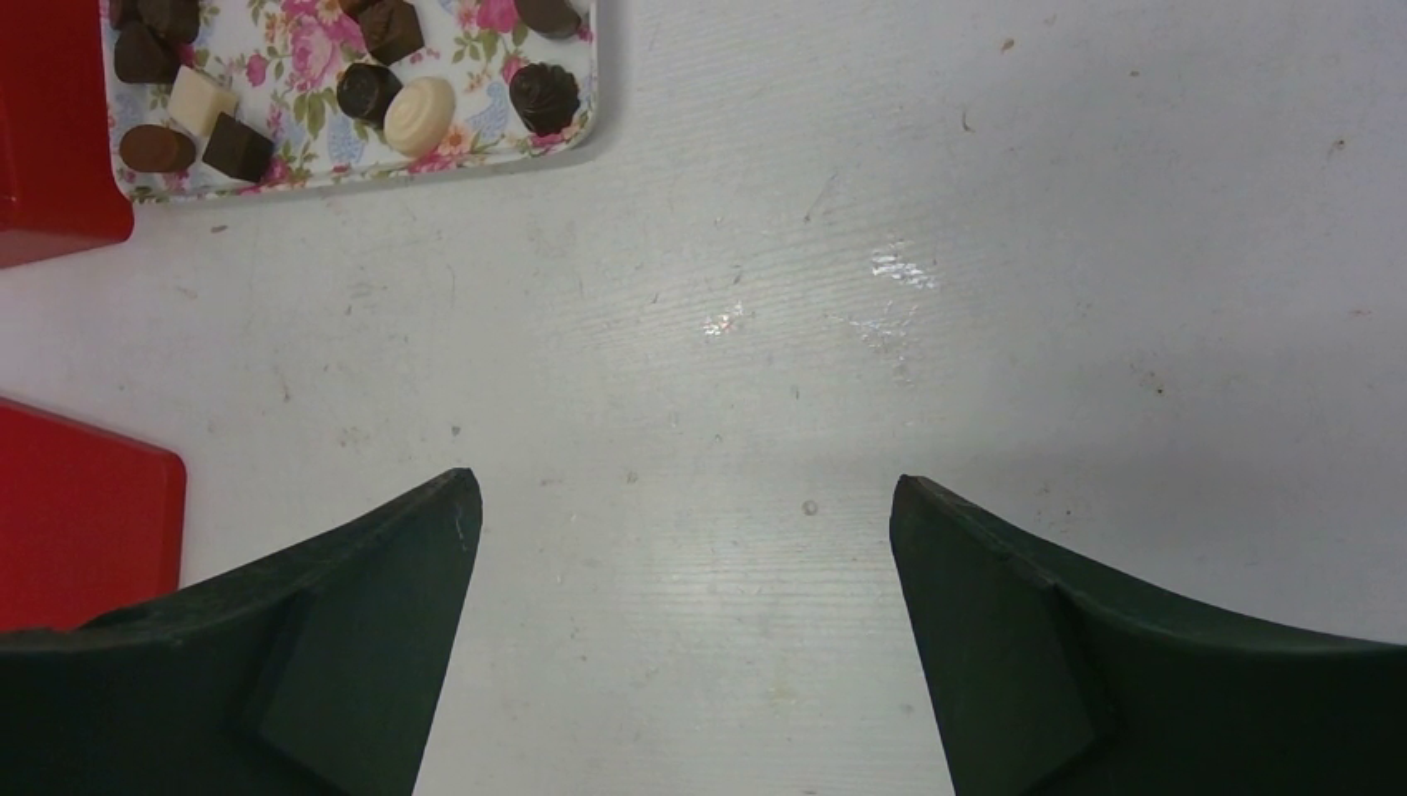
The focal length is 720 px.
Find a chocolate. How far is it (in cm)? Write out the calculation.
Pixel: (545, 92)
Edge pixels: (518, 114), (574, 78)
Apparent span = √((574 - 518)² + (114 - 78)²) = 67 px
True span ≈ 2.8 cm
Depth = focal length × true span / apparent span = 720 × 2.8 / 67 = 30.1 cm
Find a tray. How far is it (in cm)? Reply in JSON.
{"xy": [276, 48], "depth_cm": 35.9}
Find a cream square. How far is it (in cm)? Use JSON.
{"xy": [203, 98], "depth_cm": 35.7}
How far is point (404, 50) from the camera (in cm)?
33.1
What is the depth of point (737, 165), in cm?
28.9
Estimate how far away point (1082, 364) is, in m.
0.252
